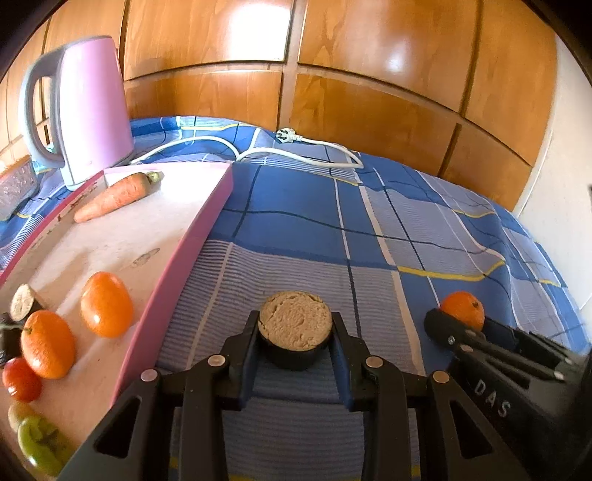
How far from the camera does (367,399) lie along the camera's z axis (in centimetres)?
6.1

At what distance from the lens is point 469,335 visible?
0.089 m

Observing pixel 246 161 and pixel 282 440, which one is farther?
pixel 246 161

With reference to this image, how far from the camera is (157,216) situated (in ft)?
0.600

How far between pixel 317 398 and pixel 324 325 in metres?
0.041

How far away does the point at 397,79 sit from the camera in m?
0.309

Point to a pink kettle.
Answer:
[85, 107]

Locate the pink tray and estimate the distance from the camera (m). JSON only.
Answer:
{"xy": [177, 266], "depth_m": 0.119}

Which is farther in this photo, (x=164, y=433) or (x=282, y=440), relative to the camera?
(x=282, y=440)

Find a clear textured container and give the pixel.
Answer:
(14, 184)

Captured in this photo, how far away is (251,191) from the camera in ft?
0.776

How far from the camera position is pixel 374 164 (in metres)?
0.370

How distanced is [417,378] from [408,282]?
0.122m

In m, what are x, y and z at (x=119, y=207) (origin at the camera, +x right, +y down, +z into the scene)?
(-0.183, -0.053, 0.182)

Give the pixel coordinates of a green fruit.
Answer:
[38,444]

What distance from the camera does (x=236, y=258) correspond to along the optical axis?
0.166m

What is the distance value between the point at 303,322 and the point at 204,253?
102 millimetres

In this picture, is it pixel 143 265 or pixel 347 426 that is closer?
pixel 347 426

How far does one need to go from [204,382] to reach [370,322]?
11.2 cm

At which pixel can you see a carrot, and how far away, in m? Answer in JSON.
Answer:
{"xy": [114, 195], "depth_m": 0.172}

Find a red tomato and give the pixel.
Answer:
[22,379]

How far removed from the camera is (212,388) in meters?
0.061

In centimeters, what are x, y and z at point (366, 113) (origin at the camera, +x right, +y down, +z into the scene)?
(14.5, -28.7, 37.0)
